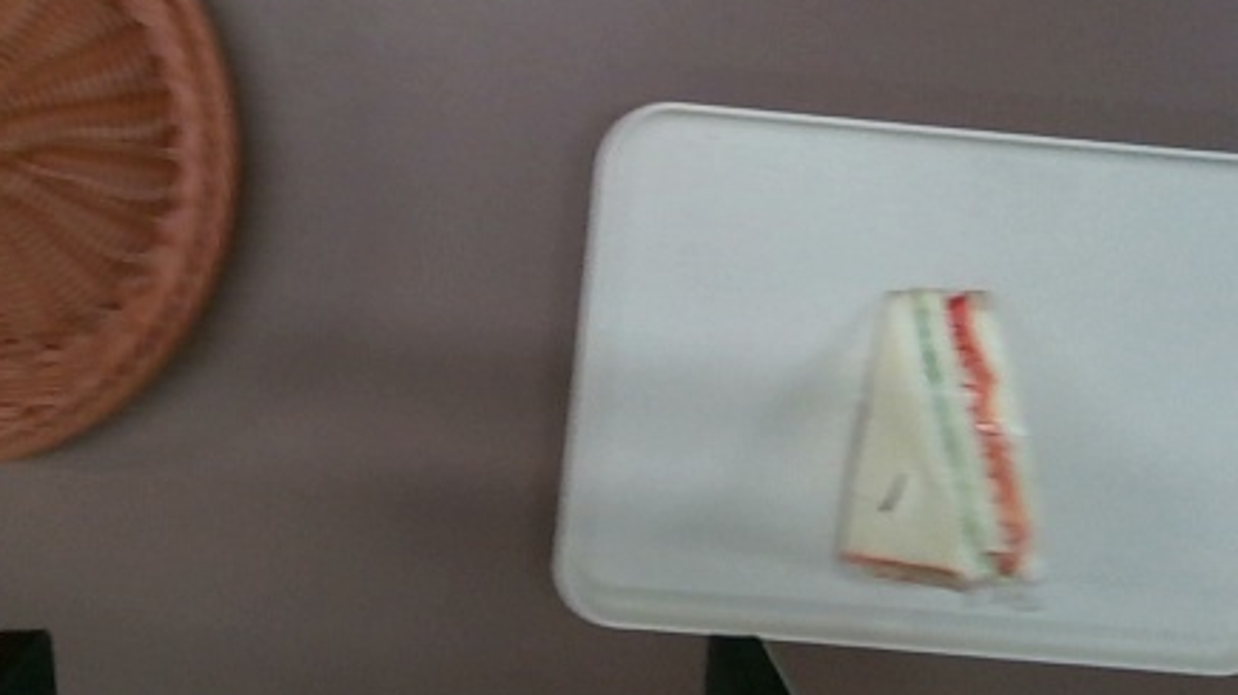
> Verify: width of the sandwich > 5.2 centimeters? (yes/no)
Yes.
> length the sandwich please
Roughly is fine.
Around 15 centimeters.
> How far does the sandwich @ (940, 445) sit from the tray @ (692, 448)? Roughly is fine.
Around 12 centimeters.
